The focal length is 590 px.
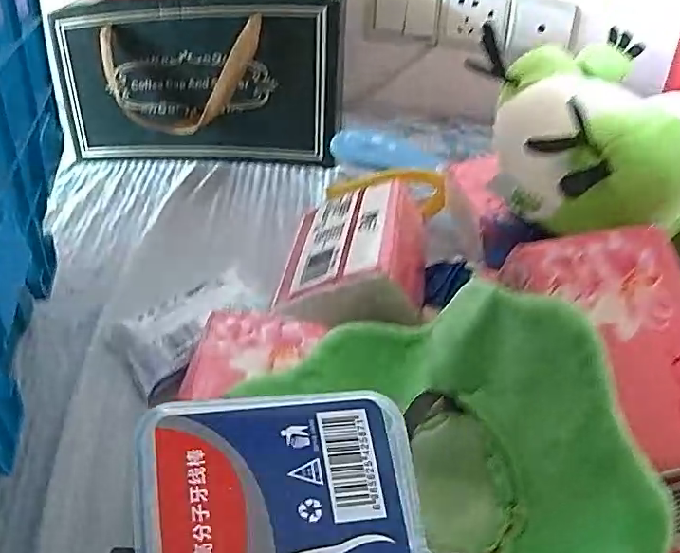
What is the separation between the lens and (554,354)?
0.225 m

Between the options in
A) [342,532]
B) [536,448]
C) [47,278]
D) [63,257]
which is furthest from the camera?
[63,257]

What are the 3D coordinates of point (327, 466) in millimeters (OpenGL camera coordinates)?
(-2, -37, -110)

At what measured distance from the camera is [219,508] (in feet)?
0.335

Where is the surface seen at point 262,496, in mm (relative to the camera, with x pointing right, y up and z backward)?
(-15, -42, -104)

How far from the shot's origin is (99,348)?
0.371 meters

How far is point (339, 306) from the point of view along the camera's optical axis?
335mm

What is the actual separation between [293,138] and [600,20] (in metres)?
0.425

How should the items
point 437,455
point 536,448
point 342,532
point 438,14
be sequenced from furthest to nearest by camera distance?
1. point 438,14
2. point 437,455
3. point 536,448
4. point 342,532

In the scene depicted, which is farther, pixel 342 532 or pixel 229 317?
pixel 229 317

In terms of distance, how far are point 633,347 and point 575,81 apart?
0.474ft

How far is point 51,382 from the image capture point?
0.348 m

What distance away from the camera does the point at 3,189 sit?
0.792ft

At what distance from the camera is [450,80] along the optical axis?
68.9cm

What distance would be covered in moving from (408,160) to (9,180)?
12.93 inches

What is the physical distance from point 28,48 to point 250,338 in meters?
0.219

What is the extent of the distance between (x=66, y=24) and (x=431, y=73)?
0.414m

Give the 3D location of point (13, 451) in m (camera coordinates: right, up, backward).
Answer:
(-0.144, -0.072, -0.220)

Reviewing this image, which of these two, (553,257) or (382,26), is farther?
(382,26)

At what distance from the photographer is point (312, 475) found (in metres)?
0.108

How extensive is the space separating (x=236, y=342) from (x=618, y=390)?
0.646 feet

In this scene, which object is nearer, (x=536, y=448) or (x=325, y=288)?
(x=536, y=448)

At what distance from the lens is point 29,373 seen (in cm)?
35.3
